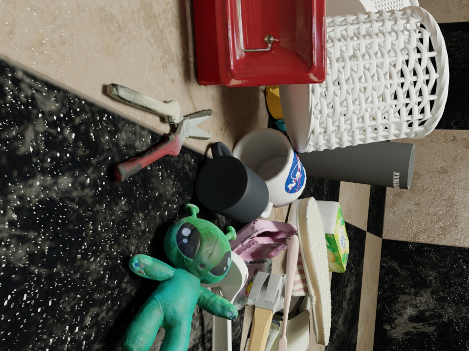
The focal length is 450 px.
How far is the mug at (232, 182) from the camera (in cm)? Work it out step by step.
Edge pixels: (203, 165), (259, 216)
Physical size parallel to the image plane ≈ 10.0 cm
Size in the image = √((259 - 203)² + (216 - 165)²) = 76 px
Distance = focal length · physical size / size in the image = 450 · 10.0 / 76 = 59.2 cm
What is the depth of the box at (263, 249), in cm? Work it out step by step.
Edge pixels: (291, 224), (237, 308)
Physical size parallel to the image plane ≈ 15.8 cm
Size in the image = √((291 - 237)² + (308 - 224)²) = 100 px
Distance = focal length · physical size / size in the image = 450 · 15.8 / 100 = 71.1 cm
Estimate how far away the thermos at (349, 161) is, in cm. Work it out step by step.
Edge pixels: (298, 154), (413, 166)
Physical size parallel to the image plane ≈ 21.8 cm
Size in the image = √((413 - 298)² + (166 - 154)²) = 116 px
Distance = focal length · physical size / size in the image = 450 · 21.8 / 116 = 84.6 cm
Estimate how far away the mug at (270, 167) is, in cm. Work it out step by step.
Edge pixels: (254, 130), (287, 204)
Physical size parallel to the image plane ≈ 12.1 cm
Size in the image = √((287 - 254)² + (204 - 130)²) = 81 px
Distance = focal length · physical size / size in the image = 450 · 12.1 / 81 = 67.2 cm
